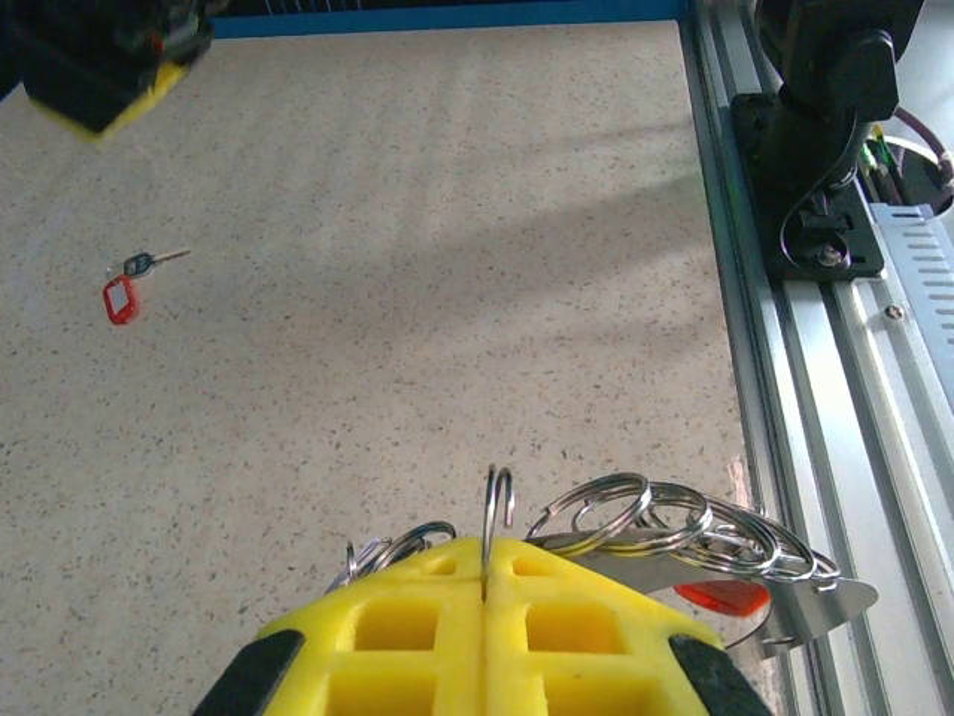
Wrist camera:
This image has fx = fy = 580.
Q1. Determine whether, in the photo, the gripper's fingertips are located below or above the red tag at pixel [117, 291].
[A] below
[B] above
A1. [A] below

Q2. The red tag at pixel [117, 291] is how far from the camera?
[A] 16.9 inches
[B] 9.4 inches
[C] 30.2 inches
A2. [A] 16.9 inches

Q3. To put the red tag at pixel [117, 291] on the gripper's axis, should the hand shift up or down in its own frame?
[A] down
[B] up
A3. [A] down

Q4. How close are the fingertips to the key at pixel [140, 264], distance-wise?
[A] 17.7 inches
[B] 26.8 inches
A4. [A] 17.7 inches

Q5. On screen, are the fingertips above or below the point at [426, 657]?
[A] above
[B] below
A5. [A] above

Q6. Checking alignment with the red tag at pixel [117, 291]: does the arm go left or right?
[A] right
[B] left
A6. [B] left

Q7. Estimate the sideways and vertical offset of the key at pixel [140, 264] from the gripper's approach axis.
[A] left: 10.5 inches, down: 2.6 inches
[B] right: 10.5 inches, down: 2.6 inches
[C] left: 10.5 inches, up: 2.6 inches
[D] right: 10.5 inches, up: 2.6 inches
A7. [A] left: 10.5 inches, down: 2.6 inches

